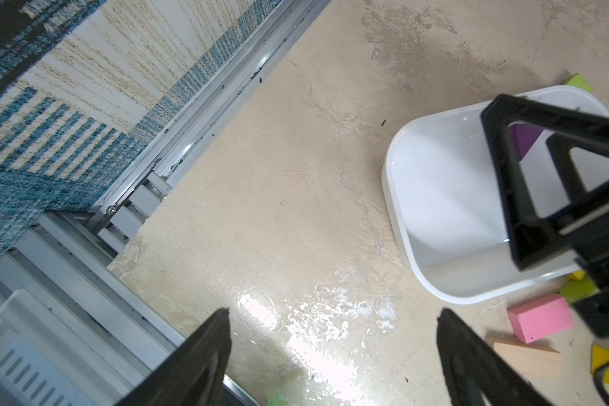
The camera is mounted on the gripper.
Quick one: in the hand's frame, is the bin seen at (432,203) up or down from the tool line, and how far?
It's 63mm down.
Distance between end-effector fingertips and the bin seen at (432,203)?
222mm, roughly.
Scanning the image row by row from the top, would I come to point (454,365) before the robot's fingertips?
No.
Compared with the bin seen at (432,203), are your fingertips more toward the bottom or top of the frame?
The fingertips are nearer the bottom of the frame than the bin seen at (432,203).
